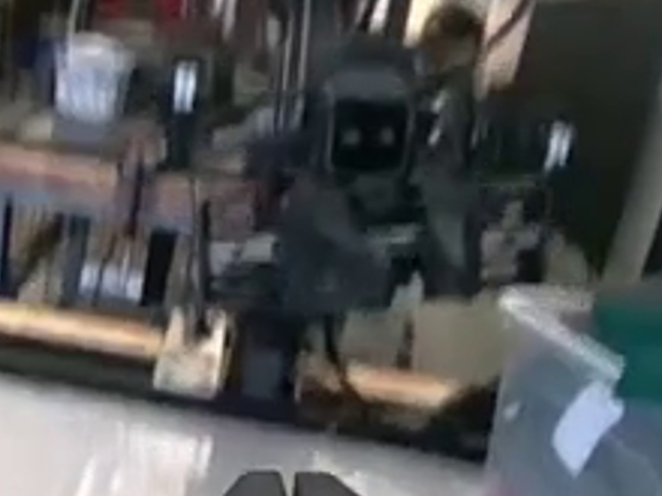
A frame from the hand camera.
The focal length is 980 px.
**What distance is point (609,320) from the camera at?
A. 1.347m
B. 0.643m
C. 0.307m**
B.

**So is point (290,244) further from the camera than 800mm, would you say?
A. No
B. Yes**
A.

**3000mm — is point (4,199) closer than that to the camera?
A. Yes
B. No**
A.

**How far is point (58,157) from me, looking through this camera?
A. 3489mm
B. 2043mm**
B.

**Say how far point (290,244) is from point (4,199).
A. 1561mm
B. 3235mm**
A.

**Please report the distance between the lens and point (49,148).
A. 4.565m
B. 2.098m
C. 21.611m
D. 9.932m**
B.

